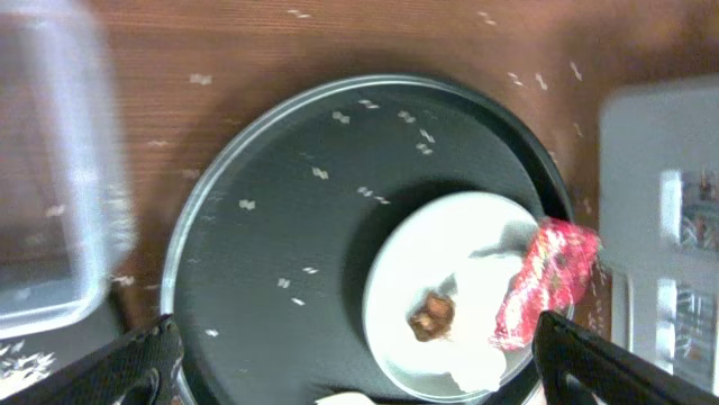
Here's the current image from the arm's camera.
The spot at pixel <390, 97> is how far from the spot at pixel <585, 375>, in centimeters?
25.0 cm or so.

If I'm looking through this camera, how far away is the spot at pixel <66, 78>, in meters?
The camera is 0.240 m from the spot at pixel <66, 78>.

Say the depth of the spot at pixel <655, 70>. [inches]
Depth: 14.6 in.

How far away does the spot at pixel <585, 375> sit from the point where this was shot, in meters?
0.075 m or so.

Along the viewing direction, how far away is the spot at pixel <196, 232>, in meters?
The spot at pixel <196, 232> sits about 0.266 m away.

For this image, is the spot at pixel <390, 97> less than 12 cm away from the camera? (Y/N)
N.

